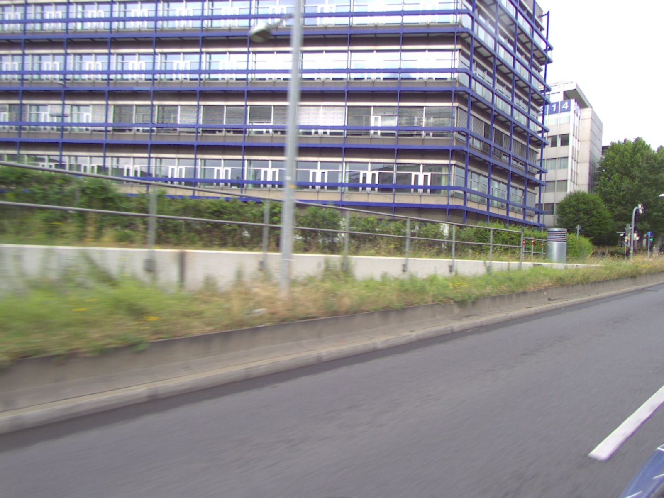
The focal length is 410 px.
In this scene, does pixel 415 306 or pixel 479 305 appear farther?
pixel 479 305

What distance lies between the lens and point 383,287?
8064mm

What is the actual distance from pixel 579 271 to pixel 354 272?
976 cm

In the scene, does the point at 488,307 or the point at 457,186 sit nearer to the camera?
the point at 488,307

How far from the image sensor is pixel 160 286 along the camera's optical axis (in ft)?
21.4

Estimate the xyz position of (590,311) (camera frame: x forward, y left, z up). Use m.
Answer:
(9.73, -6.17, -1.43)

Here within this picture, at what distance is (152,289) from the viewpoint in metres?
6.20

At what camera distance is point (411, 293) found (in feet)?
25.3

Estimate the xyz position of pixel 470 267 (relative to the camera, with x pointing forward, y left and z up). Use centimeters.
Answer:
(1208, -410, -52)

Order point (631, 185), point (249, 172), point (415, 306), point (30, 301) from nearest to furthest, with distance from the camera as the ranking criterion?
point (30, 301), point (415, 306), point (249, 172), point (631, 185)

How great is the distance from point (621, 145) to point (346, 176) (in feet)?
180

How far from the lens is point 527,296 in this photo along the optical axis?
33.8ft

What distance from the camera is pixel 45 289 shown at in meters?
5.56

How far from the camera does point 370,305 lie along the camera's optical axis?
6895 mm

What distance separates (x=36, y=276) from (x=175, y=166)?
27116mm

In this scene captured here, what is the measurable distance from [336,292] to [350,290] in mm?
248

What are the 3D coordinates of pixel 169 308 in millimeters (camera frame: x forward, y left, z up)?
(5132, 2005, -709)

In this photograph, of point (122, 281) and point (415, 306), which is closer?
point (122, 281)

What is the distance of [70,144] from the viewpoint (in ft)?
105

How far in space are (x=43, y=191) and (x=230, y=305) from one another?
695cm

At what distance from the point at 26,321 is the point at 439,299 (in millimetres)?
6394

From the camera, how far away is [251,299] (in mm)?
6232

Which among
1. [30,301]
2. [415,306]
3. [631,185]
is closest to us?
[30,301]
